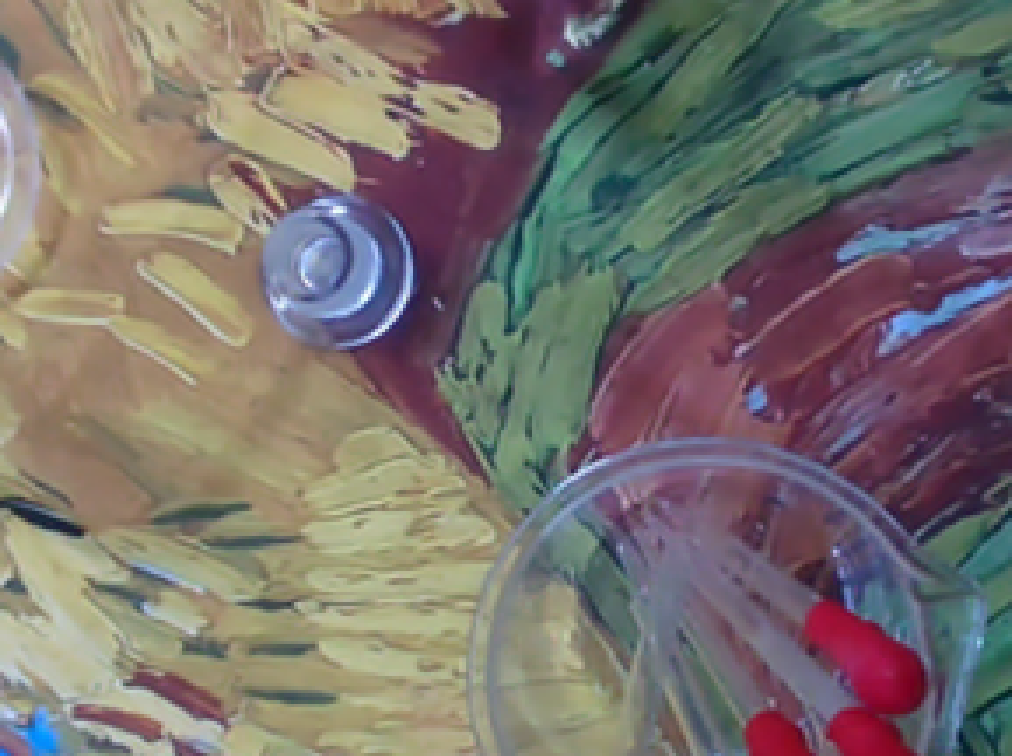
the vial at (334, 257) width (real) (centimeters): 3.6
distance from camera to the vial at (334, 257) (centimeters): 38.7
